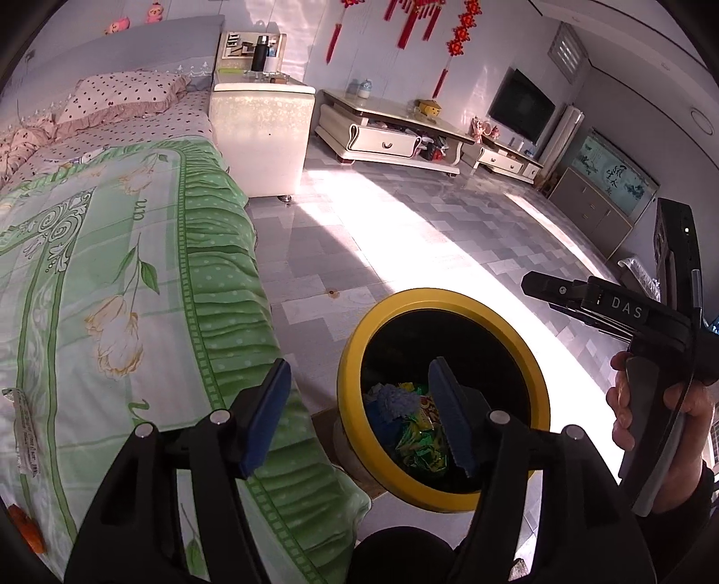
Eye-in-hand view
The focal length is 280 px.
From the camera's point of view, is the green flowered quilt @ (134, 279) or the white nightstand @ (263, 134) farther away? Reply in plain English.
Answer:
The white nightstand is more distant.
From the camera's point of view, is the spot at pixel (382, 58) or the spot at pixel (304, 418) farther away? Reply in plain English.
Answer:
The spot at pixel (382, 58) is more distant.
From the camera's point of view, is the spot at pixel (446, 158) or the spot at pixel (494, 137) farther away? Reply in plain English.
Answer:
The spot at pixel (494, 137) is more distant.
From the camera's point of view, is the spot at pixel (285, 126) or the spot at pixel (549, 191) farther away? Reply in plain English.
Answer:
The spot at pixel (549, 191) is more distant.
